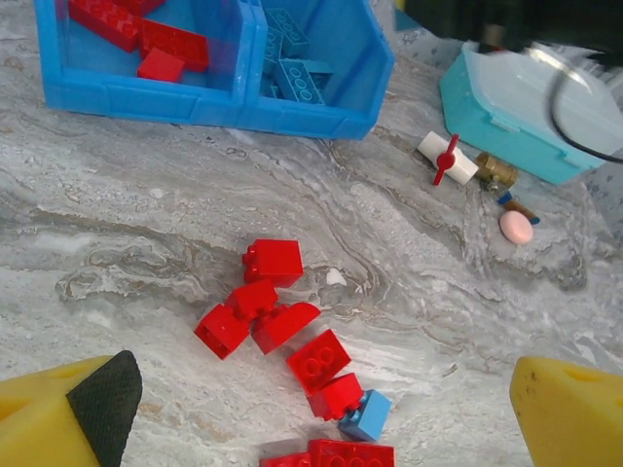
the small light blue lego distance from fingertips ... 22 cm
